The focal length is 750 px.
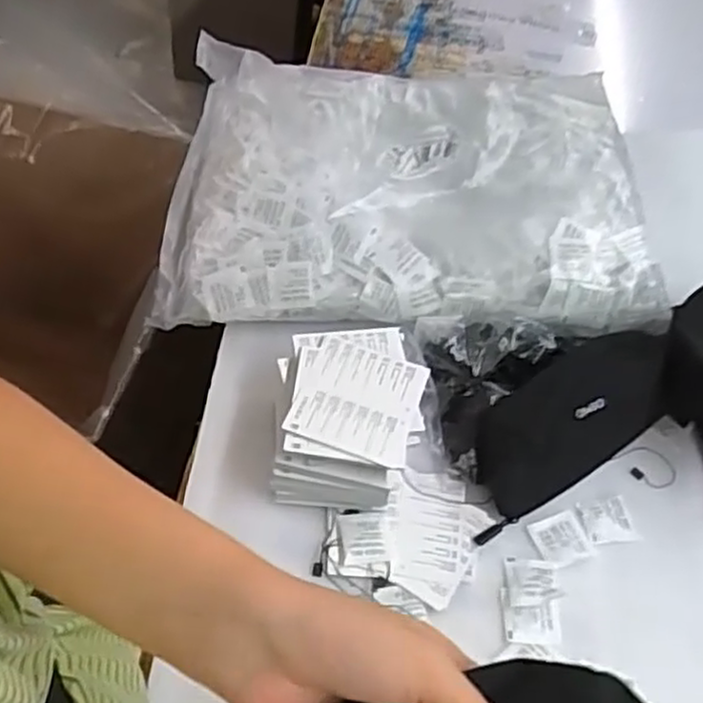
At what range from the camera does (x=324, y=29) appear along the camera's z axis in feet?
3.339

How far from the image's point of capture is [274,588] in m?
0.282

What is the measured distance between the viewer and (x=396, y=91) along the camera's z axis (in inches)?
32.43

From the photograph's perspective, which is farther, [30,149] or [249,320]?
[30,149]

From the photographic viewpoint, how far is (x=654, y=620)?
57.9cm

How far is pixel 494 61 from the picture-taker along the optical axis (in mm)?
1051

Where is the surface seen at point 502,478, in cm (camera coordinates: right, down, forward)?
(12.2, 10.4, 61.8)

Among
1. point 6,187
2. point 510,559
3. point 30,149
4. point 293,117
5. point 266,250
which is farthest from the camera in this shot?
point 6,187

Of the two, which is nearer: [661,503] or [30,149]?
[661,503]

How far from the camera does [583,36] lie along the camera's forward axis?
3.761ft

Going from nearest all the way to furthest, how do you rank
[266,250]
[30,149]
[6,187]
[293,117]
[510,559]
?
[510,559]
[266,250]
[293,117]
[30,149]
[6,187]

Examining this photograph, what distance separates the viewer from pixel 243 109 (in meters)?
0.762

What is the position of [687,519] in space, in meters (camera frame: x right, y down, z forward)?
(0.280, 0.141, 0.643)

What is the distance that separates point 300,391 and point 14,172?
760 mm

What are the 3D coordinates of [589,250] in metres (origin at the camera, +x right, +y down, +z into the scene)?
(0.218, -0.093, 0.708)

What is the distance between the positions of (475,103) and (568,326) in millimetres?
291

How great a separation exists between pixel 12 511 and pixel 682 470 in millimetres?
563

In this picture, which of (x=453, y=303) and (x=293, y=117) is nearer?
(x=453, y=303)

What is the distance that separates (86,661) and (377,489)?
238 millimetres

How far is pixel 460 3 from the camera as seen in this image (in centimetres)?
112.3

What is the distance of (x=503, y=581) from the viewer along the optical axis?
1.900 ft

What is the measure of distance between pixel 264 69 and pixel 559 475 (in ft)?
1.720

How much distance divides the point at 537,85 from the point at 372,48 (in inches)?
10.28
